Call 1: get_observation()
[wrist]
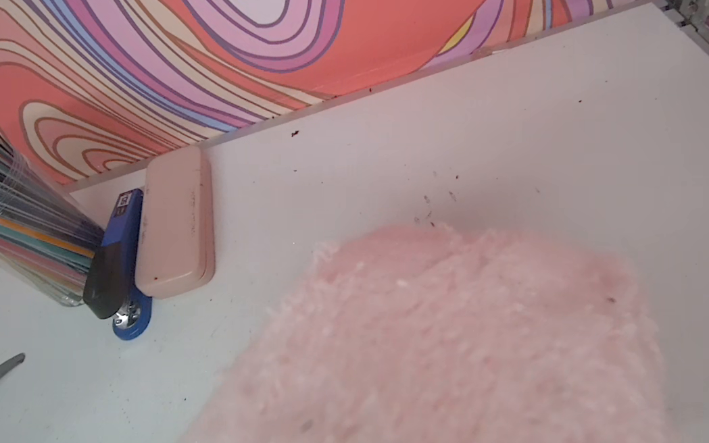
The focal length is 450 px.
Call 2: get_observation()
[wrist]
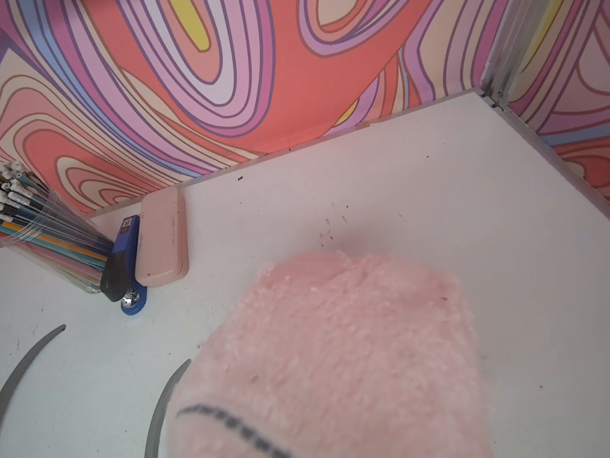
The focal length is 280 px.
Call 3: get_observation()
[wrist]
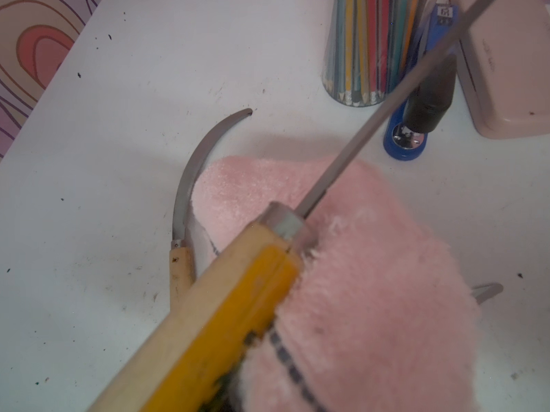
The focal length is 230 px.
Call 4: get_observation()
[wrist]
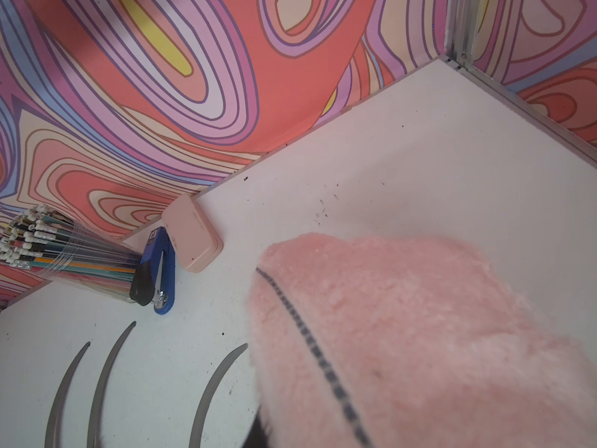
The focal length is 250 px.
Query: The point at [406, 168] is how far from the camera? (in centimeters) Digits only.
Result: 38.3
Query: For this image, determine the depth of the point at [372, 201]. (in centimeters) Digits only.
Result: 37.9
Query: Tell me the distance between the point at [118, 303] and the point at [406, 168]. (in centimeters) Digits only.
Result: 56.5
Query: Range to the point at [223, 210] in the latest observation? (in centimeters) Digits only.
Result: 49.6
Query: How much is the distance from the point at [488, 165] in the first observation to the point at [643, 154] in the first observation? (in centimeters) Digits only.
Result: 13.1
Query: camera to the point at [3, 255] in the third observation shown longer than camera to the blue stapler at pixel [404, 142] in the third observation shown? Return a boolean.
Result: True
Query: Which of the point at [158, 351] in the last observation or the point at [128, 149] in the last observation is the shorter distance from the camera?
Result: point at [158, 351] in the last observation
